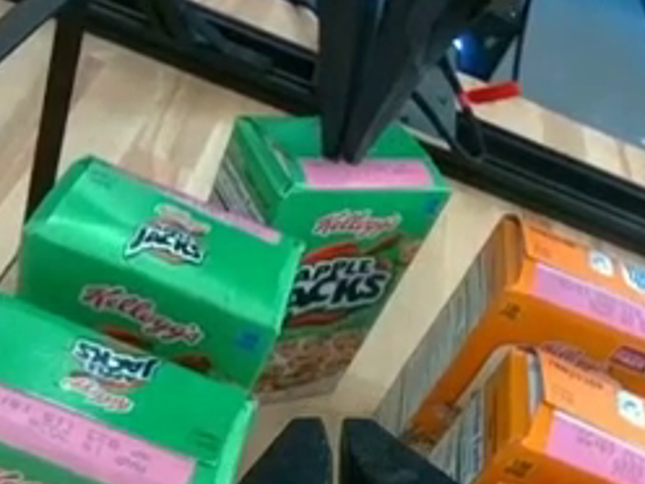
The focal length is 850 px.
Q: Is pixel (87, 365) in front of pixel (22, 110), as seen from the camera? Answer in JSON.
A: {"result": true}
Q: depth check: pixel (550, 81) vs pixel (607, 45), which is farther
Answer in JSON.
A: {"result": "pixel (607, 45)"}
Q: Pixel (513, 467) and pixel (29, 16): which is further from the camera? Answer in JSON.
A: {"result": "pixel (29, 16)"}
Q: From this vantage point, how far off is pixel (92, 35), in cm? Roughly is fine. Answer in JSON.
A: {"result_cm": 63}
